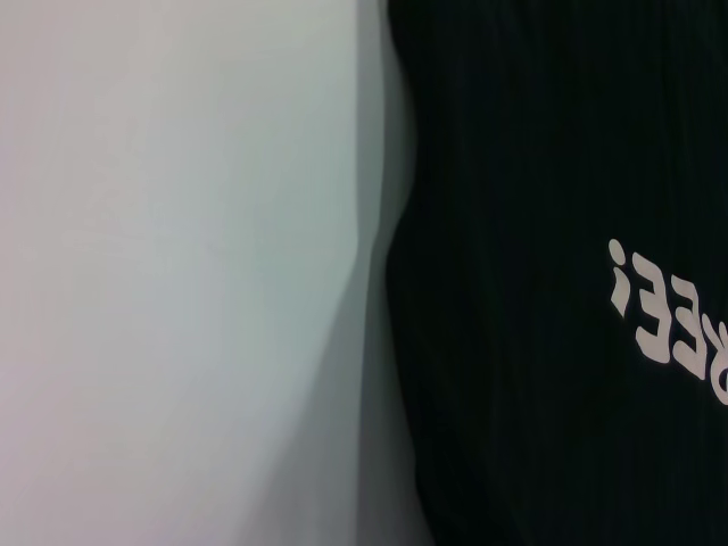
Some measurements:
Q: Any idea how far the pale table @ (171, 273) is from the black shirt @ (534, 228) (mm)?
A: 161mm
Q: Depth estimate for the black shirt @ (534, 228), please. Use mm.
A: It's about 282mm away.
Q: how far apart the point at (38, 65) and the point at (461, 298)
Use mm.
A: Roughly 132mm.
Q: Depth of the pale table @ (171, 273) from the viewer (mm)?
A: Estimated at 174mm.
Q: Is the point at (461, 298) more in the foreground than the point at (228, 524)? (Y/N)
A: N
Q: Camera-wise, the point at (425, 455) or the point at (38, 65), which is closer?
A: It looks like the point at (38, 65) is nearer.
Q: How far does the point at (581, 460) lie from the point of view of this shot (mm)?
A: The point at (581, 460) sits about 267mm away.
